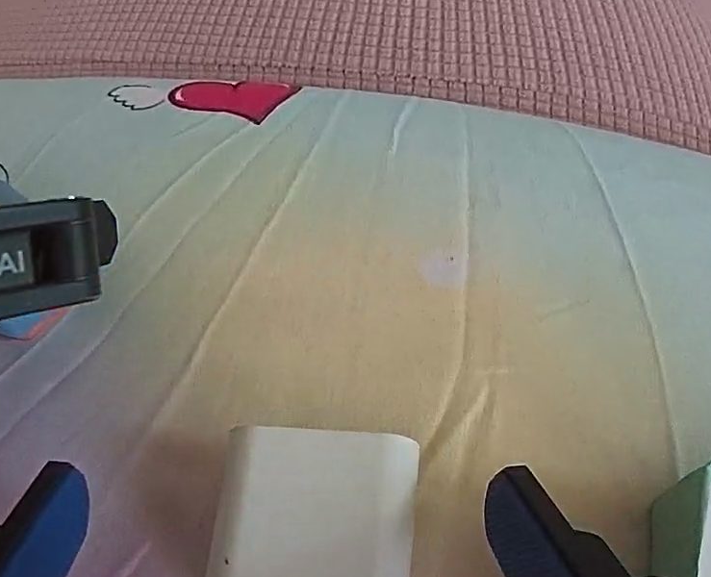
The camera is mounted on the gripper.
the spot at 490,310 depth: 6.4 inches.
the spot at 307,432 depth: 4.7 inches.
the spot at 494,198 depth: 7.3 inches.
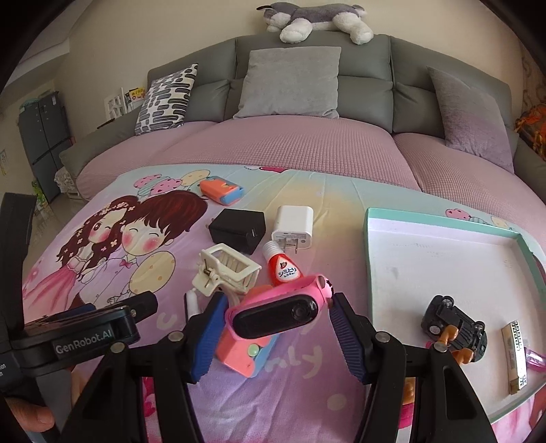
the spot at 149,199 depth: 12.4 inches.
the spot at 233,261 depth: 7.5 inches.
the spot at 336,83 depth: 24.5 inches.
